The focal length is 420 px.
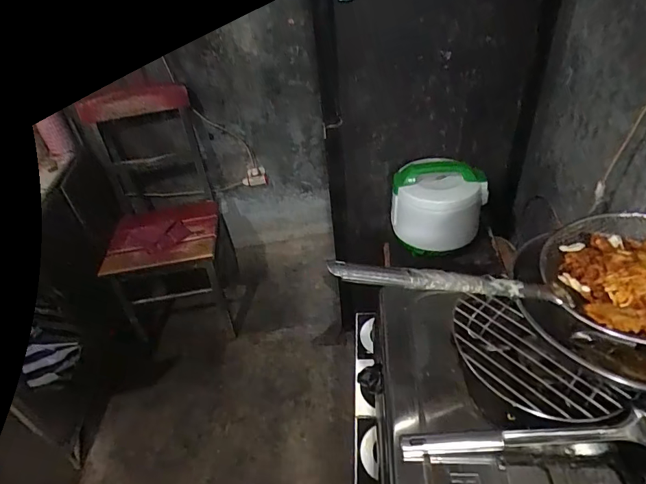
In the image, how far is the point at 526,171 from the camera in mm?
1276

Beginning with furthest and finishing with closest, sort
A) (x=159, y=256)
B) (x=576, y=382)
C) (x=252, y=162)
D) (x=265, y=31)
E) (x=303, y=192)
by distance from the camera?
(x=303, y=192) > (x=252, y=162) > (x=159, y=256) > (x=265, y=31) > (x=576, y=382)

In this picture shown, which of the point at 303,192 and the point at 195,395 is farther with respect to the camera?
the point at 303,192

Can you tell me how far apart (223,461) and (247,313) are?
538 mm

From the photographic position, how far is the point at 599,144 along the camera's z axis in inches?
36.99

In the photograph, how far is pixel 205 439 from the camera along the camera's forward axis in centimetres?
136.2

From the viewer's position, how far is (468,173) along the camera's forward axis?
3.338ft

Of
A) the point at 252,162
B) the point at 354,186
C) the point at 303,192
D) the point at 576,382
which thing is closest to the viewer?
the point at 576,382

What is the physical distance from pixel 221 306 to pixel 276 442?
21.62 inches

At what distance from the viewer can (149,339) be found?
58.81 inches

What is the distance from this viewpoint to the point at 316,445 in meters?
1.311

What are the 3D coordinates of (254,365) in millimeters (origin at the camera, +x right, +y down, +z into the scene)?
(-250, 449, 1539)

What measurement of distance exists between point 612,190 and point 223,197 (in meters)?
1.292

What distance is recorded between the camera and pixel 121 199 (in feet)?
4.940

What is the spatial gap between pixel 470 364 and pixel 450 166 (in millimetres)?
614

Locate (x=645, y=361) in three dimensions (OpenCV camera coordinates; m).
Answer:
(0.369, 0.137, 0.486)

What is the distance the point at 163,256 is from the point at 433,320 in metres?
1.021

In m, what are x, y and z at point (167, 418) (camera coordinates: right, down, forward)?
(-0.511, 0.581, 1.396)

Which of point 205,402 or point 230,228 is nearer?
point 205,402

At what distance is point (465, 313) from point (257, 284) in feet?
4.210

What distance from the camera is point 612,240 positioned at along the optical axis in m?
0.568

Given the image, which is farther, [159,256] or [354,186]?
[159,256]

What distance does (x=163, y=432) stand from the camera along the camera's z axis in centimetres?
136.3
